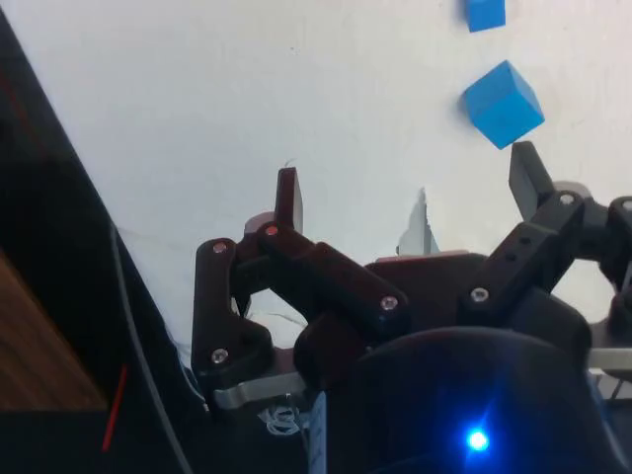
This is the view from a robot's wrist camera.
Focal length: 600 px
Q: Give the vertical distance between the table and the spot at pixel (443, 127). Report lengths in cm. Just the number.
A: 0.0
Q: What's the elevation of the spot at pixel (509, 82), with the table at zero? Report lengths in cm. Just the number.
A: 3.7
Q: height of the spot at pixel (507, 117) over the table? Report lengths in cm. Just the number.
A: 5.1
